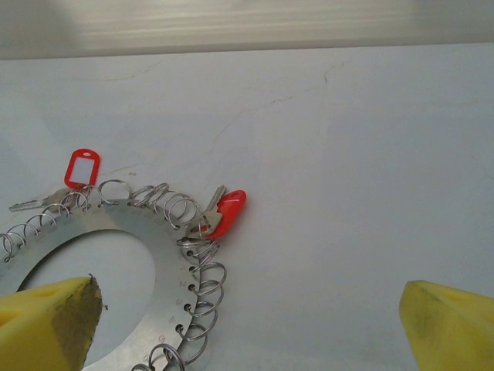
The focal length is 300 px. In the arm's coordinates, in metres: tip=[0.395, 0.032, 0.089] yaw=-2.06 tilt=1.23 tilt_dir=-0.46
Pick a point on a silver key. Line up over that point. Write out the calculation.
Silver key: at (54, 199)
Spot straight below the gripper: (262, 360)
Error right in the picture ≈ -0.163 m
Error up in the picture ≈ 0.116 m
Picture right, in the arm's axes = (cos(yaw), sin(yaw)) = (cos(-2.06), sin(-2.06)) = (-0.470, -0.883)
Picture up, in the arm's axes = (-sin(yaw), cos(yaw)) = (0.883, -0.470)
Move = error right × picture right + error up × picture up = -0.163 × (-0.470, -0.883) + 0.116 × (0.883, -0.470) = (0.179, 0.089) m
Target = tip + move = (0.395, 0.032) + (0.179, 0.089) = (0.574, 0.121) m
Length of the move = √(0.179² + 0.089²) = 0.200 m
Lined up already (within 0.02 m)? 0.200 ≥ 0.02, so no
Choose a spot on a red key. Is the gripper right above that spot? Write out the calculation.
Red key: at (230, 205)
Spot straight below the gripper: (262, 360)
Error right in the picture ≈ -0.019 m
Error up in the picture ≈ 0.095 m
Picture right, in the arm's axes = (cos(yaw), sin(yaw)) = (cos(-2.06), sin(-2.06)) = (-0.470, -0.883)
Picture up, in the arm's axes = (-sin(yaw), cos(yaw)) = (0.883, -0.470)
Move = error right × picture right + error up × picture up = -0.019 × (-0.470, -0.883) + 0.095 × (0.883, -0.470) = (0.093, -0.028) m
Target = tip + move = (0.395, 0.032) + (0.093, -0.028) = (0.488, 0.004) m
Length of the move = √(0.093² + (-0.028)²) = 0.097 m
Lined up (within 0.02 m)? 0.097 ≥ 0.02, so no
